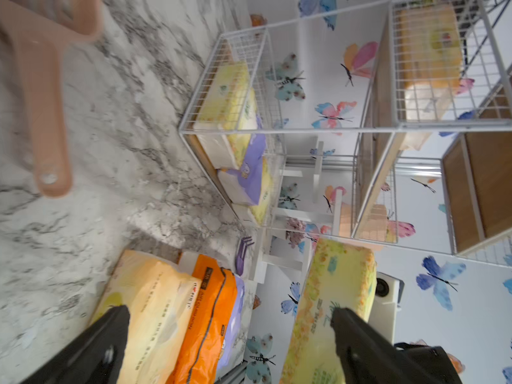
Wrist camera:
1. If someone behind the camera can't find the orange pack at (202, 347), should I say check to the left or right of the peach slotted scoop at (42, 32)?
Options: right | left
right
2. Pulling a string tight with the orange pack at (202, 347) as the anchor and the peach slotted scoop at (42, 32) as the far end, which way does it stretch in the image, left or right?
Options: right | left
left
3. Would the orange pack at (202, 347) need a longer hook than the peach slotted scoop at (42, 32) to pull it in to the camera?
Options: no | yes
yes
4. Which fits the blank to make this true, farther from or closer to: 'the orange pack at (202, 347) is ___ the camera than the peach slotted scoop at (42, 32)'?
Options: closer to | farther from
farther from
